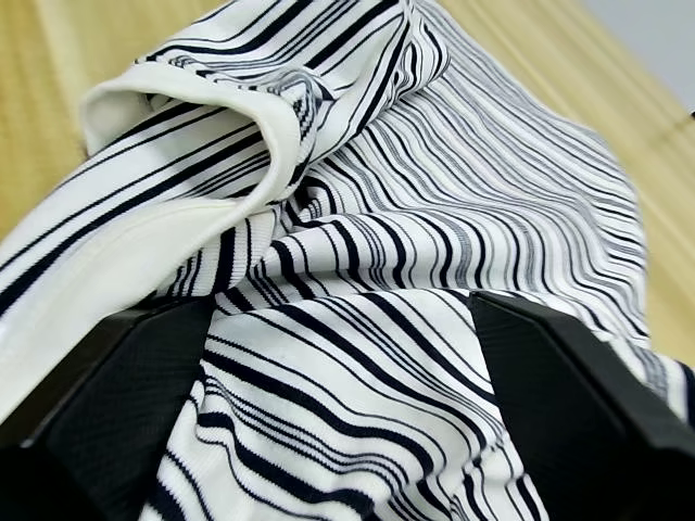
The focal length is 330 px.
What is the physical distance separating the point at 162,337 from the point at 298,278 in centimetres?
4.6

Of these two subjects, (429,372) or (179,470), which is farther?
(429,372)

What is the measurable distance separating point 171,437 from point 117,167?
78 mm

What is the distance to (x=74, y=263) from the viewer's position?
82mm

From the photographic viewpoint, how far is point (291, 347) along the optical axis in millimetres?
103

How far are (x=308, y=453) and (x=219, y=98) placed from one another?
10.7 centimetres

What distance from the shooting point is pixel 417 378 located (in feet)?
0.37

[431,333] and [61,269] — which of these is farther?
[431,333]

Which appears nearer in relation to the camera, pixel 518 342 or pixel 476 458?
pixel 518 342

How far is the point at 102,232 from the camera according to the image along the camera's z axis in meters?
0.09

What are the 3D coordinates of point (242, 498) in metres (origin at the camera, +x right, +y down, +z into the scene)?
(-0.025, 0.053, 0.080)

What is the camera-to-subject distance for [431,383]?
0.11 metres

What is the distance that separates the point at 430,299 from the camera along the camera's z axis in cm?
11.1

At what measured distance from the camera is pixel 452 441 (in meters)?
0.11

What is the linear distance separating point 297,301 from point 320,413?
0.04 m

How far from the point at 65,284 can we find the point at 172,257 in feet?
0.08

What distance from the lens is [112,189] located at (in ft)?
0.31

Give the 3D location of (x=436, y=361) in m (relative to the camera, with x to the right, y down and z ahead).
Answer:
(0.031, 0.028, 0.113)

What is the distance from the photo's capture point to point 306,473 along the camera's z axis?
9.1 centimetres

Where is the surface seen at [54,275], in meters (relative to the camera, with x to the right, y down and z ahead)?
(-0.072, -0.001, 0.081)

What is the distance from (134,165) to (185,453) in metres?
0.08
